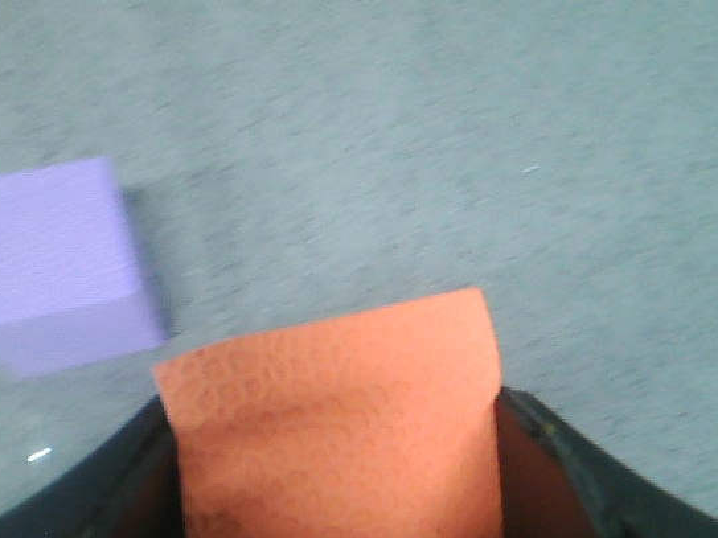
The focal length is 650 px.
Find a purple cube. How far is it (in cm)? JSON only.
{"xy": [50, 296], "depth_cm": 22.3}
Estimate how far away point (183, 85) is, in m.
0.336
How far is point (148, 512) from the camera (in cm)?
9.0
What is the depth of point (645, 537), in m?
0.073
